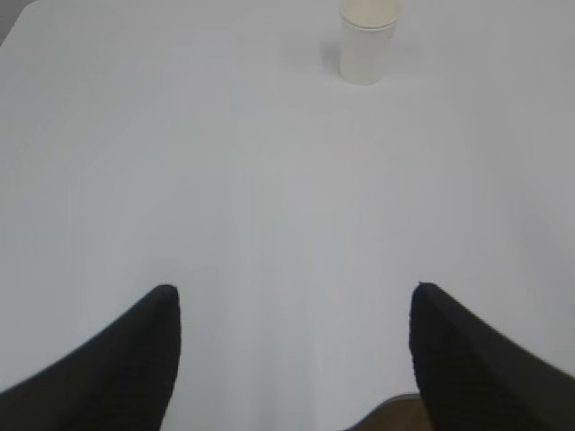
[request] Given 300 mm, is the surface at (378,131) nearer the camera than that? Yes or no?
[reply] No.
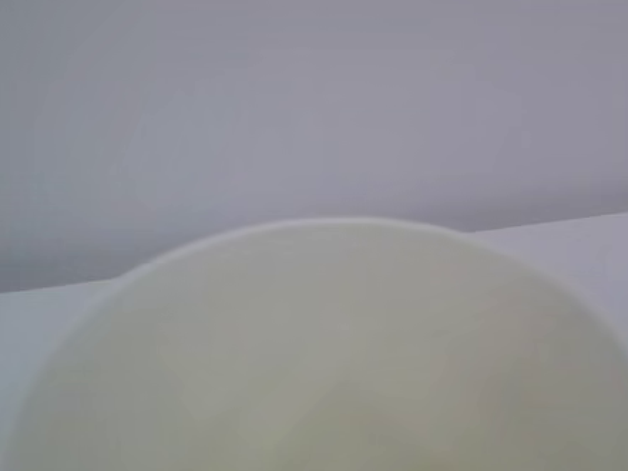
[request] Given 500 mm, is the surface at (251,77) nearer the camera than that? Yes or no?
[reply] Yes.
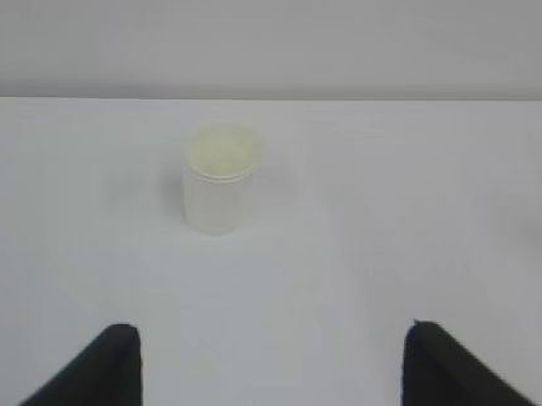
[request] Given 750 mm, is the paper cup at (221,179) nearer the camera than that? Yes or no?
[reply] Yes.
